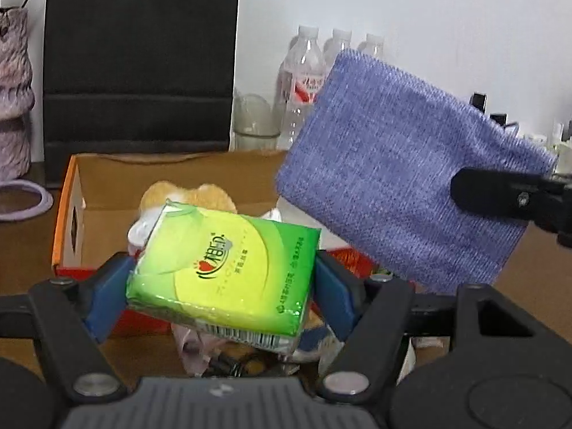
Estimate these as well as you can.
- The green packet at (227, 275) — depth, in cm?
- ~13.8 cm.
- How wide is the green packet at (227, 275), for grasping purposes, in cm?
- ~5.8 cm.
